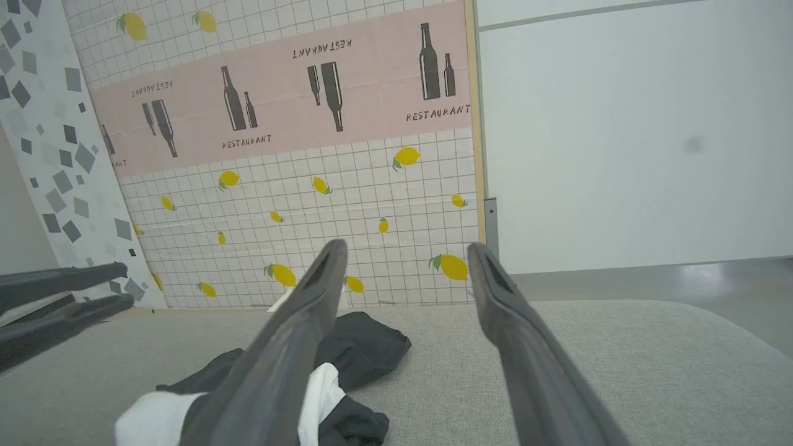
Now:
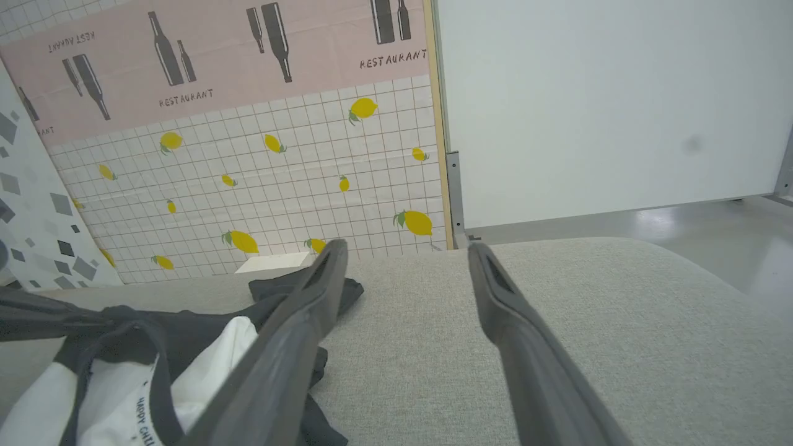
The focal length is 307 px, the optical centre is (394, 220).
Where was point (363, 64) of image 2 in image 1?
[409, 117]
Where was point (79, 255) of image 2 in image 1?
[132, 277]
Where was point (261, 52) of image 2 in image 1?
[317, 104]
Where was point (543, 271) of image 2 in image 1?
[593, 337]
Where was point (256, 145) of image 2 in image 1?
[304, 186]
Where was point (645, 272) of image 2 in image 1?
[701, 347]
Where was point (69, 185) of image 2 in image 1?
[132, 212]
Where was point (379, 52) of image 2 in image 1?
[425, 106]
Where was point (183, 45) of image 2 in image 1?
[248, 96]
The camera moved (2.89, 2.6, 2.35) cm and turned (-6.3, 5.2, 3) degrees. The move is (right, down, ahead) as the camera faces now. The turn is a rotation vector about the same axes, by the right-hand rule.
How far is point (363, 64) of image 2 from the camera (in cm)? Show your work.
In image 1: (409, 117)
Lens distortion: small
Corrected for the turn = (409, 117) rotated by (6.3, -5.2, -3) degrees = (375, 78)
Disparity in y = 78 − 64 = 14 px
Pixels from centre = 78 − 220 = -142 px
Depth = (focal length × move down − pixels from centre × move ahead) ÷ disparity = (307 × 2.6 − (-142) × 2.35) ÷ 14 = (798.2 − (-333.7)) ÷ 14 = 1131.9 ÷ 14 = 80.9 cm
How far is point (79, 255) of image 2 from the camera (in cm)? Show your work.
In image 1: (132, 277)
Lens distortion: too large to triangulate
Depth by eye ≈ 114.8 cm
